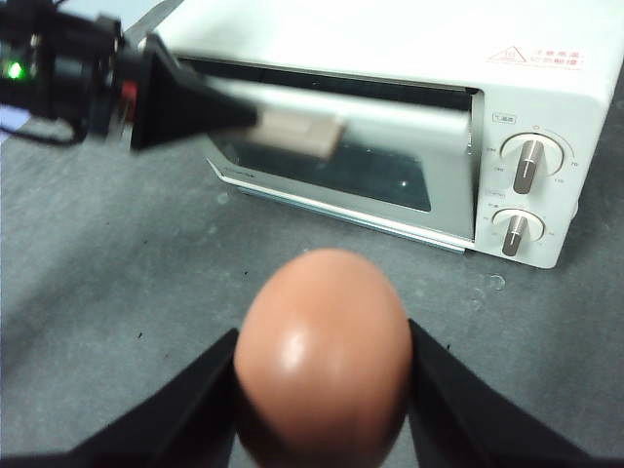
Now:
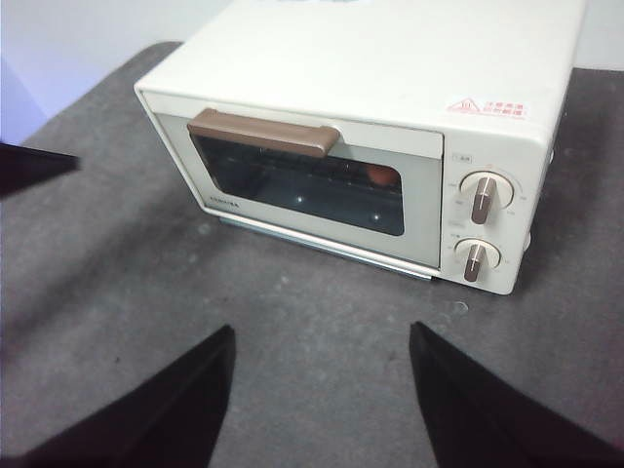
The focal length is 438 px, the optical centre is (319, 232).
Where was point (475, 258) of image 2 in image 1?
[515, 231]
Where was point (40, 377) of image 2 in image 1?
[65, 352]
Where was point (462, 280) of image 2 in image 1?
[500, 253]
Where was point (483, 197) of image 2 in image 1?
[528, 163]
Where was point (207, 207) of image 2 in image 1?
[224, 176]
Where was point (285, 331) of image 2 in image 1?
hidden
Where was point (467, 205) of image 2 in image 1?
[508, 172]
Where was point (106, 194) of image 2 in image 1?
[124, 163]
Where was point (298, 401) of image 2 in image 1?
hidden
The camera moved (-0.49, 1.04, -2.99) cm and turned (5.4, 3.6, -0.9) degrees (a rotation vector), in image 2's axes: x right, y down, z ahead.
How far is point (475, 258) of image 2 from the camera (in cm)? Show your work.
Match in image 1: (515, 231)
Lens distortion: small
Corrected for the turn = (515, 231) rotated by (-5.4, -3.6, 0.9) degrees = (483, 275)
Disparity in y = 275 - 258 = 17 px
Pixels from centre = 275 - 232 = 43 px
Depth = (focal length * move down - pixels from centre * move ahead) / disparity = (438 * 1.04 - 43 * (-2.99)) / 17 = (455.52 - (-128.57)) / 17 = 584.09 / 17 = 34.4 cm
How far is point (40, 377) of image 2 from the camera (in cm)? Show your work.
Match in image 1: (65, 352)
Lens distortion: small
Corrected for the turn = (65, 352) rotated by (-5.4, -3.6, 0.9) degrees = (16, 399)
Disparity in x = 16 - 40 = -24 px
Pixels from centre = 16 - 319 = -303 px
Depth = (focal length * move right - pixels from centre * move ahead) / disparity = (438 * (-0.49) - (-303) * (-2.99)) / (-24) = (-214.62 - 905.97) / (-24) = -1120.59 / (-24) = 46.7 cm
